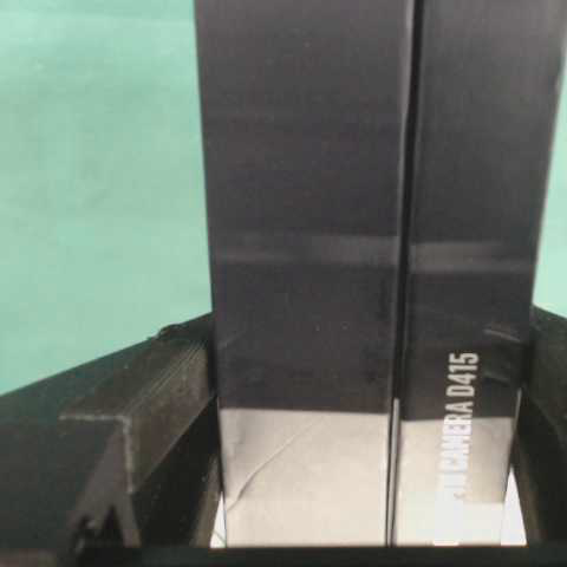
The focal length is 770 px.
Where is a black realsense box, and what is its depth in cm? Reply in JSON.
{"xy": [305, 77], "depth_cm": 10.5}
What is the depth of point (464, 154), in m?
0.110
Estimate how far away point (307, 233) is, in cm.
11.5
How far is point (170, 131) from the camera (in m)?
0.365
